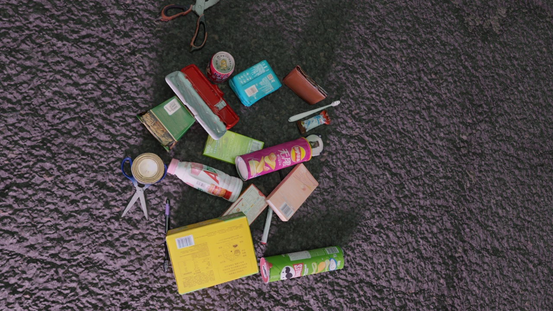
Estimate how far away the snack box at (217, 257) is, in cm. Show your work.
Edges: (170, 262), (252, 241)
Actual span ≈ 21.8 cm
Span in pixels = √((252 - 170)² + (262 - 241)²) = 85 px
Focal length ≈ 400 px
Depth = focal length × actual span / span in pixels = 400 × 21.8 / 85 = 102.6 cm
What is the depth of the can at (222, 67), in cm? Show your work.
Edges: (220, 51), (220, 82)
Actual span ≈ 8.5 cm
Span in pixels = 82 - 51 = 31 px
Depth = focal length × actual span / span in pixels = 400 × 8.5 / 31 = 109.7 cm
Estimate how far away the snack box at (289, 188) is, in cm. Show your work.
Edges: (310, 173), (274, 212)
Actual span ≈ 15.3 cm
Span in pixels = √((310 - 274)² + (212 - 173)²) = 53 px
Depth = focal length × actual span / span in pixels = 400 × 15.3 / 53 = 115.5 cm
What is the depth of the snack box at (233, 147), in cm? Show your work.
Edges: (208, 135), (257, 150)
Actual span ≈ 14.1 cm
Span in pixels = √((257 - 208)² + (150 - 135)²) = 51 px
Depth = focal length × actual span / span in pixels = 400 × 14.1 / 51 = 110.6 cm
